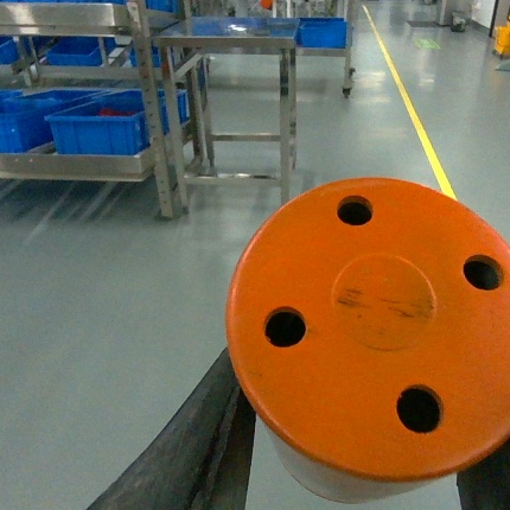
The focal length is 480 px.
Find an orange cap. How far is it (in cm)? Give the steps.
Pixel: (387, 323)
Opposite edges: (339, 470), (432, 190)
Apparent span = sqrt((432 - 339)^2 + (470 - 190)^2) = 295 px
Physical span ≈ 4.1 cm
Depth = focal length * physical span / apparent span = 480 * 4.1 / 295 = 6.7 cm
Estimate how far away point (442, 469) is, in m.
0.061
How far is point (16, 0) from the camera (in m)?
1.579
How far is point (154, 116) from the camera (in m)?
1.898
